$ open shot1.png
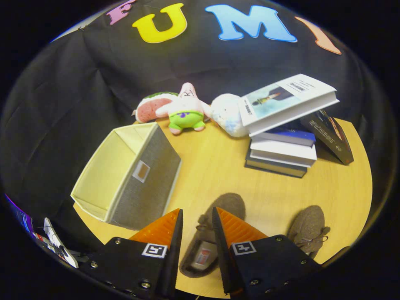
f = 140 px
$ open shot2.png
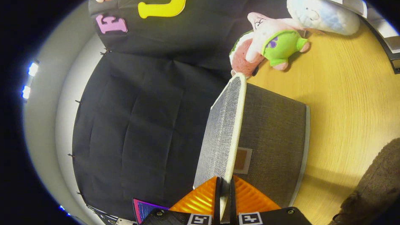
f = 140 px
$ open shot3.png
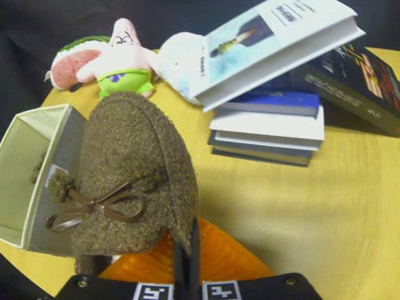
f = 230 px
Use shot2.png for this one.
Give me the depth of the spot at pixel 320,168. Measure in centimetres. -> 14.0 cm
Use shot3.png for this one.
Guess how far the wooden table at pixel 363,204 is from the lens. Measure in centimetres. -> 28.7 cm
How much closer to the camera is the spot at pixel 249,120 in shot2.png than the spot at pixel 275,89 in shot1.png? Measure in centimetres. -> 12.5 cm
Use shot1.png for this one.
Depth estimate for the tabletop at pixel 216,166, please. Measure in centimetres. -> 38.5 cm
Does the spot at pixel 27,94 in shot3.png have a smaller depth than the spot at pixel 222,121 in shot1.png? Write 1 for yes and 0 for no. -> 0
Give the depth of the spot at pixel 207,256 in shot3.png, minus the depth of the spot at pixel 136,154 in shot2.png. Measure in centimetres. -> -83.6 cm
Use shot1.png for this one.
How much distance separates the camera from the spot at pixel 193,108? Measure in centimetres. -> 46.9 cm
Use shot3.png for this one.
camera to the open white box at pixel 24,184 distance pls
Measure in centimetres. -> 40.0 cm
